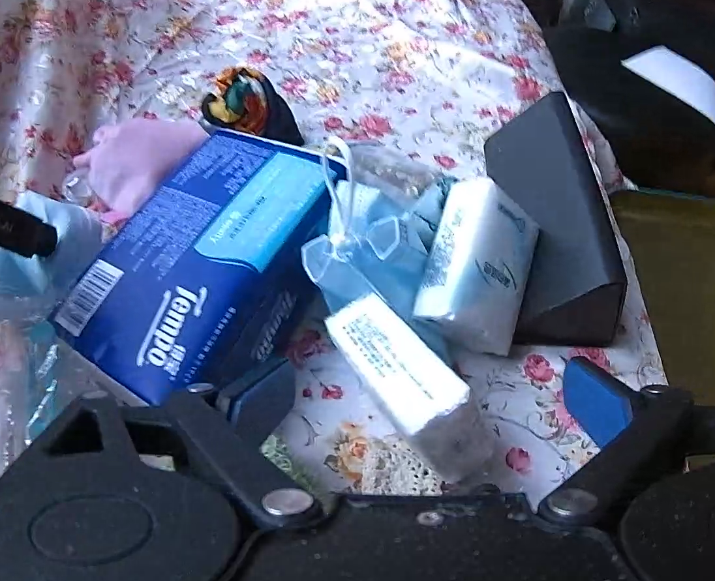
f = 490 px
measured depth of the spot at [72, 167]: 32 centimeters
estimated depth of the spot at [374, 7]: 47 centimeters
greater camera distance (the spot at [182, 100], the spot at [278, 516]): the spot at [182, 100]
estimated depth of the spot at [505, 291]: 22 centimeters
